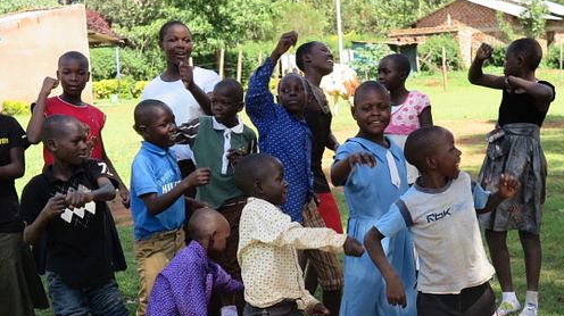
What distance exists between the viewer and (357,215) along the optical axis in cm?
452

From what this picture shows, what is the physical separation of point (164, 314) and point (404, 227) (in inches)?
46.4

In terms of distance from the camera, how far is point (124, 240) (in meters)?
9.32

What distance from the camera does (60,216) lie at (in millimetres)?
4441

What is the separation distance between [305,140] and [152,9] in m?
54.7

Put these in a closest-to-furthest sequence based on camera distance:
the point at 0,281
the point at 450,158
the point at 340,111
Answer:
the point at 450,158 < the point at 0,281 < the point at 340,111

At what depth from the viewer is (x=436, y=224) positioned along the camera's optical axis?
393 cm

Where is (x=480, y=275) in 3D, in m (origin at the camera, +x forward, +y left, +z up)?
(3.94, -0.90, -0.53)

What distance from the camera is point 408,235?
443 centimetres

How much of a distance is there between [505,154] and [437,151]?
2.16m

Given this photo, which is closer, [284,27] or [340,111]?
[340,111]

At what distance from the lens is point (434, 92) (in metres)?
34.6

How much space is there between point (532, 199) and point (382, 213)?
1.81 m

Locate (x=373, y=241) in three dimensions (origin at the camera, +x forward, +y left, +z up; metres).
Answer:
(3.90, -0.41, -0.37)

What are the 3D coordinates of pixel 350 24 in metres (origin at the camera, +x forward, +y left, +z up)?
(77.65, -6.04, 11.70)

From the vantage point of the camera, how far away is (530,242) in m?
5.84

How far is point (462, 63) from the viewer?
50.5 m

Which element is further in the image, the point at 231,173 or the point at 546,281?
the point at 546,281

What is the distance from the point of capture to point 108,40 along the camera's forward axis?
41341mm

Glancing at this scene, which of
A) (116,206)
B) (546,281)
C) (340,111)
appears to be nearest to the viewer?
(546,281)

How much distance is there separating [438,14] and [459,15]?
5.82ft

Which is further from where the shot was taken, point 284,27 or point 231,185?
point 284,27

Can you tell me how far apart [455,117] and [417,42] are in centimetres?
3151
